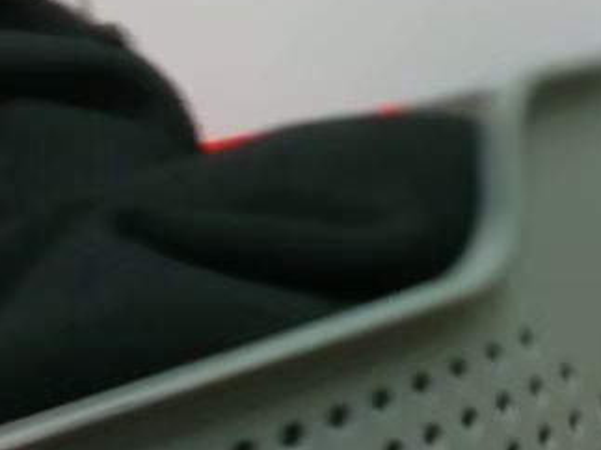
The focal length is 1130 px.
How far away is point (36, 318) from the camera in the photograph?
202 mm

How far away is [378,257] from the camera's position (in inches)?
8.88

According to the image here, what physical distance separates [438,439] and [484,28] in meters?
0.312

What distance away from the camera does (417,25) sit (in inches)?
19.28

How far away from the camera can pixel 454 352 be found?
0.727 ft

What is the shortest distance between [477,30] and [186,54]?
0.426ft

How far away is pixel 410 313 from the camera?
0.209m

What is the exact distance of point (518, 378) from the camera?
231mm

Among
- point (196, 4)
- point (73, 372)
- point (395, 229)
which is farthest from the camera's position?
point (196, 4)

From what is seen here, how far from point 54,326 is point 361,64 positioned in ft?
0.995

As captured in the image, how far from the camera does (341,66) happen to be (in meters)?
0.480

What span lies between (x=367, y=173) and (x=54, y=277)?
70mm

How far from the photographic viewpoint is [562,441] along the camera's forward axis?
23.9cm

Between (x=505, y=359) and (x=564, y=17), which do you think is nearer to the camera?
(x=505, y=359)

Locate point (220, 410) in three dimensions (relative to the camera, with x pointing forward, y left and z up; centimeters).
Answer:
(19.6, 1.4, -3.2)

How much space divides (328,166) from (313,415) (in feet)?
0.201

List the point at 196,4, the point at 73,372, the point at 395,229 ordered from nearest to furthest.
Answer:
the point at 73,372 < the point at 395,229 < the point at 196,4

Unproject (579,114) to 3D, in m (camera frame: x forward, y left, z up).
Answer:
(0.245, -0.061, 0.024)

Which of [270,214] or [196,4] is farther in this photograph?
[196,4]

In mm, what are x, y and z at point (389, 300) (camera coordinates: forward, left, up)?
(210, -17, -14)

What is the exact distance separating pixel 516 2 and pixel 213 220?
0.318 meters

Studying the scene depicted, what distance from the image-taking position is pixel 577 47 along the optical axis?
0.511 metres

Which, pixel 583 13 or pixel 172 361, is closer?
pixel 172 361
